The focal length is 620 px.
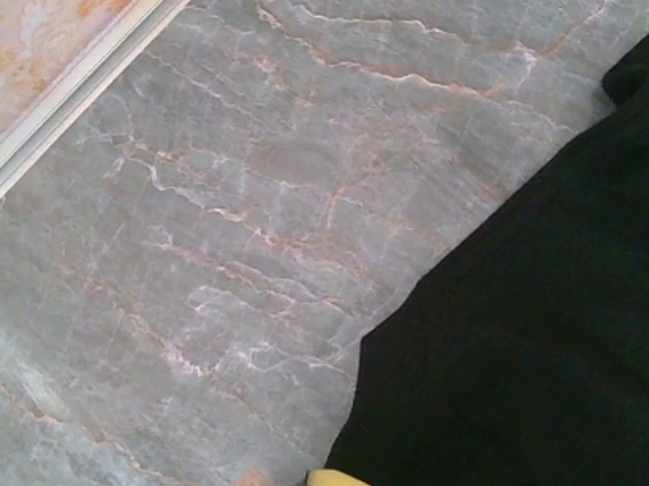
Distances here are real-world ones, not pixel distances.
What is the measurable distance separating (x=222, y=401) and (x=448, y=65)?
0.161 metres

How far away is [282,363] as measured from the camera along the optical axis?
0.246 m

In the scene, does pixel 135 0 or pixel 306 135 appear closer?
pixel 306 135

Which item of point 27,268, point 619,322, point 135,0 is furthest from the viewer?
point 135,0

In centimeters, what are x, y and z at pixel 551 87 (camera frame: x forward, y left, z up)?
(24.5, -8.7, 5.9)

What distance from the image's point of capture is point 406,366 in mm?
232

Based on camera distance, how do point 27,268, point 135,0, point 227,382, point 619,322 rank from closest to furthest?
point 619,322 → point 227,382 → point 27,268 → point 135,0

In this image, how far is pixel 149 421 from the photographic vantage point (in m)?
0.251

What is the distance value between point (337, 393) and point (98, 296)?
110 mm

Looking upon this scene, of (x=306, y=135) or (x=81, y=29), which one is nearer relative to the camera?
(x=306, y=135)

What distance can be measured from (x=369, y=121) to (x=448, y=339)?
0.092 meters

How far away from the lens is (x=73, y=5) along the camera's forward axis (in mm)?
306

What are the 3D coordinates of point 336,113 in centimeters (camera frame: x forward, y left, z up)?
(25.7, -0.5, 5.2)

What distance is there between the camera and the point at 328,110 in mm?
257

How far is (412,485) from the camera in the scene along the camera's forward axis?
22.7cm

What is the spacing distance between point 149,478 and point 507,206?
7.04 inches

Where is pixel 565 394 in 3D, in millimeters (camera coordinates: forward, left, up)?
(222, -86, -54)

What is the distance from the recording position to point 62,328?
26.2 centimetres

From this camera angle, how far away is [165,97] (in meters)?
0.270

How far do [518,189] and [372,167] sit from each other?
0.184 feet

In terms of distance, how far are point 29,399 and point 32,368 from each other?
0.014m

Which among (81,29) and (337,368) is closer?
(337,368)

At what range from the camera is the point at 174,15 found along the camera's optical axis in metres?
0.274
